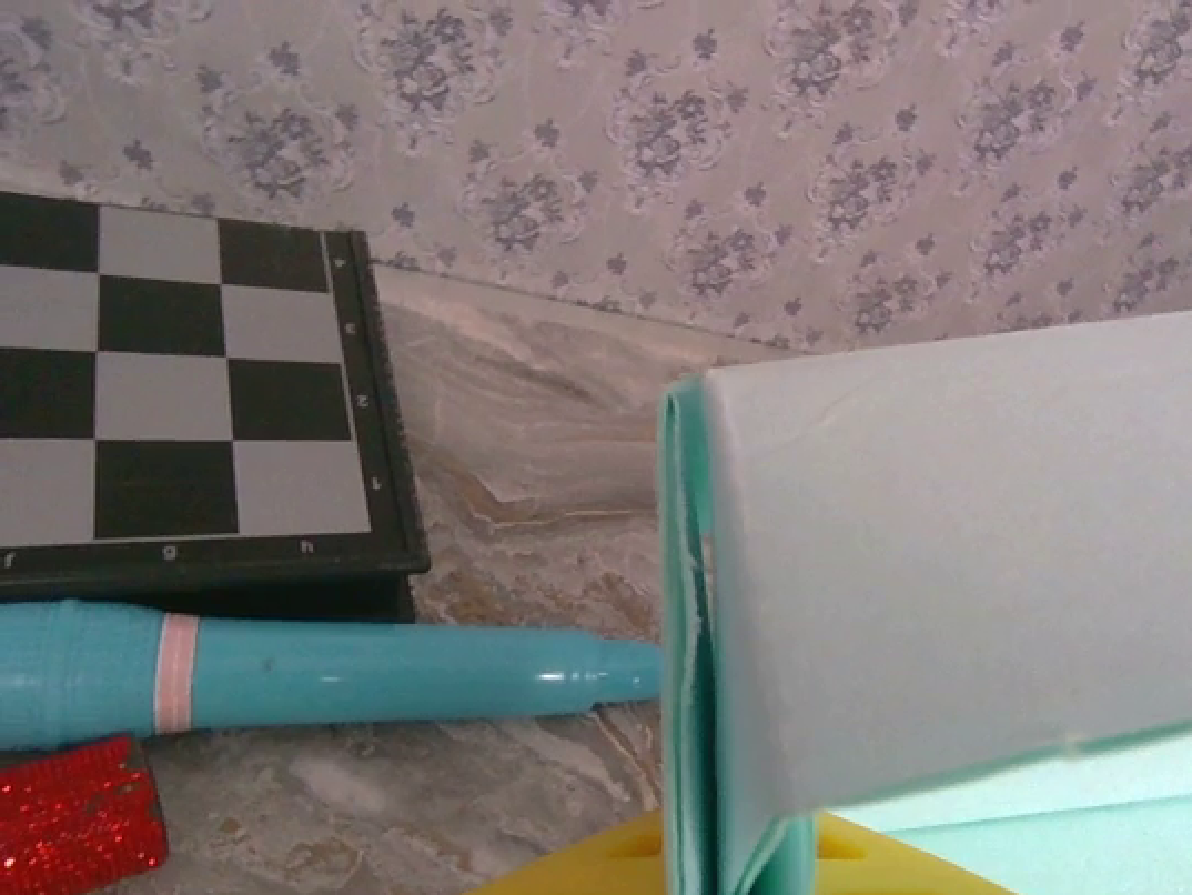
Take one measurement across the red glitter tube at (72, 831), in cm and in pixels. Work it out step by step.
Actual size: about 3.7 cm
Endpoints: (55, 757), (87, 891)
Size in pixels = sqrt((87 - 55)^2 + (891 - 757)^2) = 138 px
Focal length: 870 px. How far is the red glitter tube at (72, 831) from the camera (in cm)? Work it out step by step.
Depth = focal length * actual size / size in pixels = 870 * 3.7 / 138 = 23.3 cm
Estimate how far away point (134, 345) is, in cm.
30.8
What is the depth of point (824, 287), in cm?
53.5
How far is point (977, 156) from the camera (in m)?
0.479
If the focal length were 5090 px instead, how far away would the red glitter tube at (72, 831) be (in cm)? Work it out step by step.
Depth = focal length * actual size / size in pixels = 5090 * 3.7 / 138 = 136.5 cm
